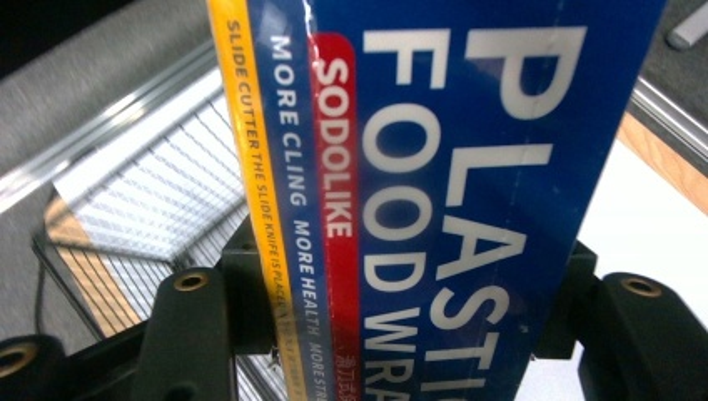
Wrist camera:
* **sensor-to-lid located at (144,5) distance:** can't see any lid
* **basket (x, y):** (142,218)
